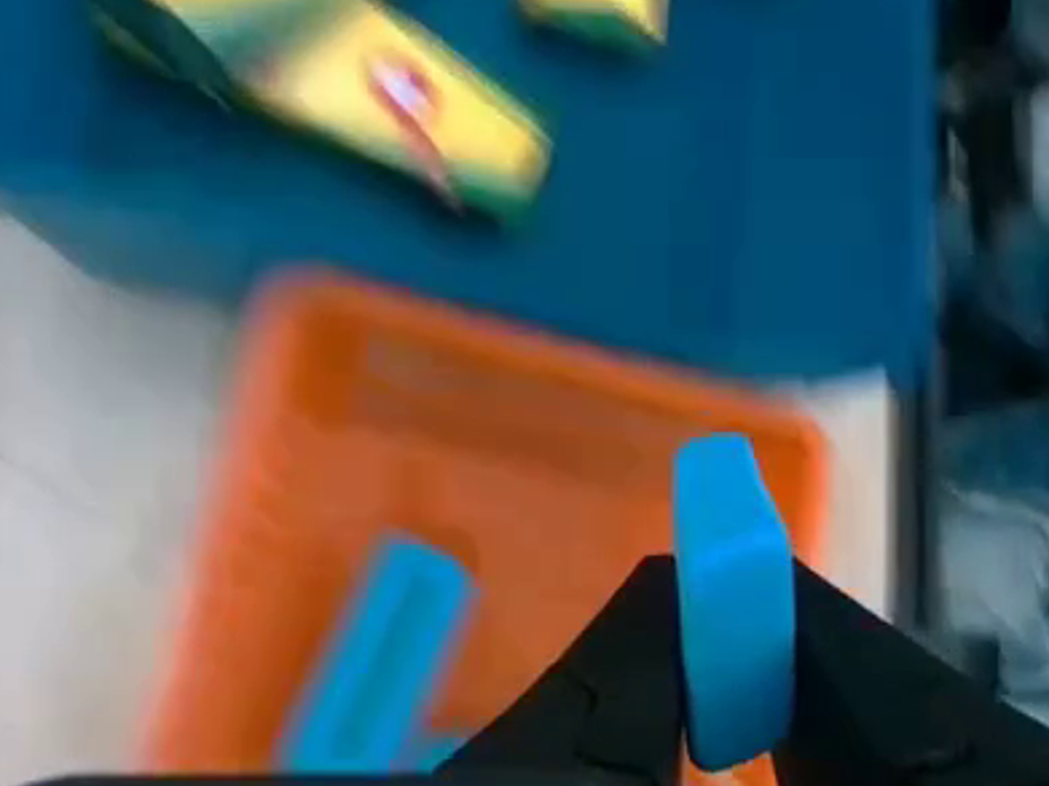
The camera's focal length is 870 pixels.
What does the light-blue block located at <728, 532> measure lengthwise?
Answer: 1.4 inches
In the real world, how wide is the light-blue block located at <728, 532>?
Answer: 0.4 inches
